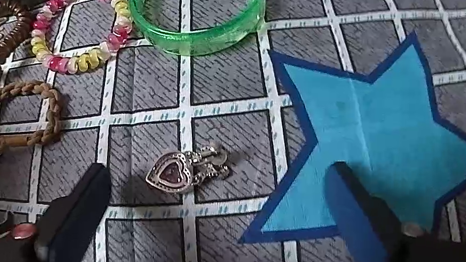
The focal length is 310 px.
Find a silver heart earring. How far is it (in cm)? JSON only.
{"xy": [179, 171], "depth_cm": 12.6}
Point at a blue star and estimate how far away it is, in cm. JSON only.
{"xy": [379, 122], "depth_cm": 12.6}
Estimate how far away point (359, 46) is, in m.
0.145
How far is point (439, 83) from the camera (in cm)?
13.1
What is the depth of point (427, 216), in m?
0.103
